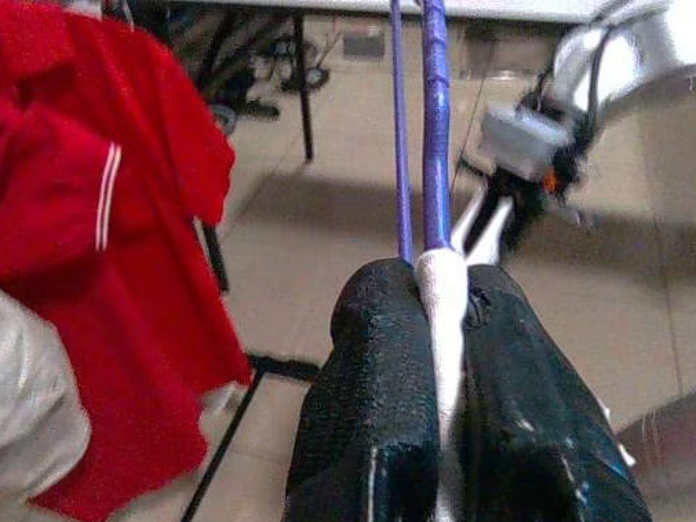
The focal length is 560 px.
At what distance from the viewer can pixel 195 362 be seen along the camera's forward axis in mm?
917

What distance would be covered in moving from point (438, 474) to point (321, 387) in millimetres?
17

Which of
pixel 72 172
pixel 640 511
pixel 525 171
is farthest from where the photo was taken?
pixel 72 172

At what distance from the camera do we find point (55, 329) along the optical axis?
0.570 m

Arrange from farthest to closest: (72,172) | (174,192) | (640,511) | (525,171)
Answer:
1. (174,192)
2. (72,172)
3. (525,171)
4. (640,511)

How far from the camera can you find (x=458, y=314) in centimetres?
7.4

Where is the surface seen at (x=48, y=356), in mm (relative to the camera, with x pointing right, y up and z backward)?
(-276, -88, -535)

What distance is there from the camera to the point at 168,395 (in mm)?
756

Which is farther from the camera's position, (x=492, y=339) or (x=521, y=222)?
(x=521, y=222)

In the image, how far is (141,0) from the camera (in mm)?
880

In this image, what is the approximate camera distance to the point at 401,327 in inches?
2.81

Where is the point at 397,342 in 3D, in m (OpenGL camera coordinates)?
(0.006, -0.010, -0.069)

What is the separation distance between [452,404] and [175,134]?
66.3cm

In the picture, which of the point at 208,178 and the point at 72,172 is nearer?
the point at 72,172

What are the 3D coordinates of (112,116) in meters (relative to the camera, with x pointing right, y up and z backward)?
(-0.267, 0.164, -0.644)

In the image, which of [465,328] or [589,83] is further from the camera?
[589,83]

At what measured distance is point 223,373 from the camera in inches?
37.70

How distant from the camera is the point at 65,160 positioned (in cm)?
52.1

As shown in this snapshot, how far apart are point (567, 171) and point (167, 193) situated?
517mm

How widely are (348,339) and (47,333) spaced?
21.76 inches

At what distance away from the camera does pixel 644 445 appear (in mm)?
484

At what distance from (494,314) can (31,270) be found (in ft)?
1.871

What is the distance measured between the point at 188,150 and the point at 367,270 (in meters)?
0.648
